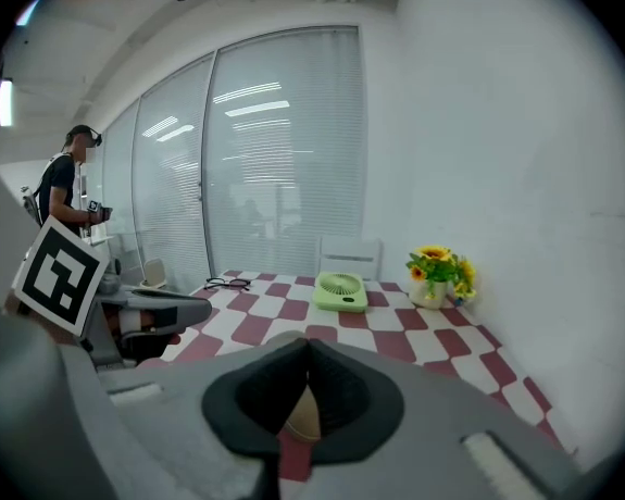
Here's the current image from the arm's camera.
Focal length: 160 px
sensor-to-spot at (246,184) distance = 96 centimeters.
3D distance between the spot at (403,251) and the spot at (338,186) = 52 centimeters.
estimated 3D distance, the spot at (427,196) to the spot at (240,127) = 114 centimeters.
